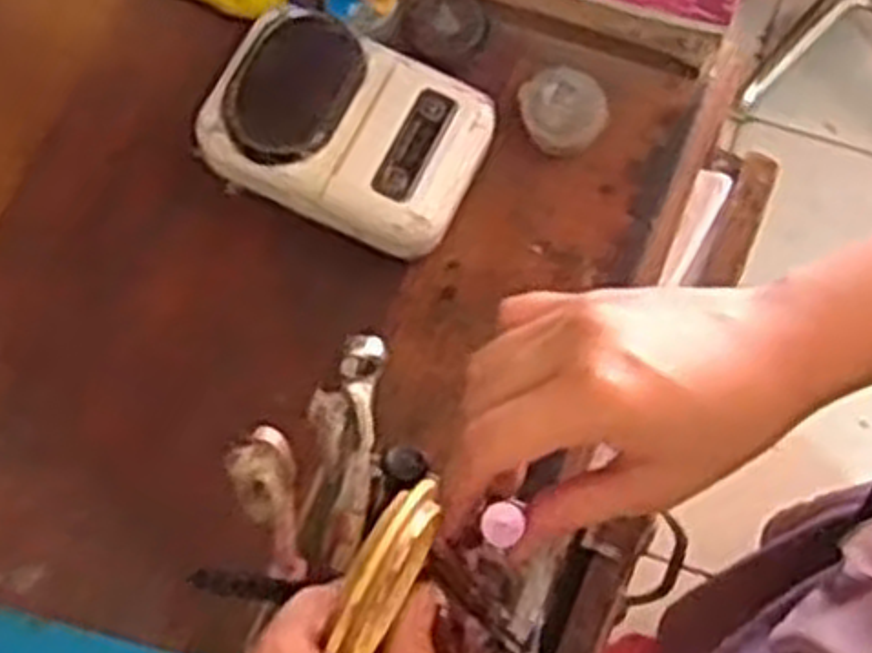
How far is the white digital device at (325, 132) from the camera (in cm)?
59.3
